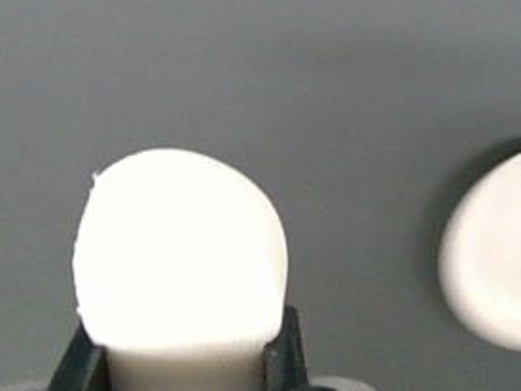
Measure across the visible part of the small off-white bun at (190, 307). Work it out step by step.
Actual size ~ 4.0 cm
Edge pixels: (78, 307), (281, 307)
Size in the image = 281 - 78 = 203 px
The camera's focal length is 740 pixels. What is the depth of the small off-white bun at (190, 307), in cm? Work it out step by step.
Distance from the camera = focal length * actual size / size in the image = 740 * 4.0 / 203 = 14.6 cm
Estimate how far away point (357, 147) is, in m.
0.589
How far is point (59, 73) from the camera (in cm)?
56.5
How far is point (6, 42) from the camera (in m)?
0.556
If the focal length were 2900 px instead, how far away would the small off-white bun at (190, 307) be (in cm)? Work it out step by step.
Distance from the camera = focal length * actual size / size in the image = 2900 * 4.0 / 203 = 57.1 cm
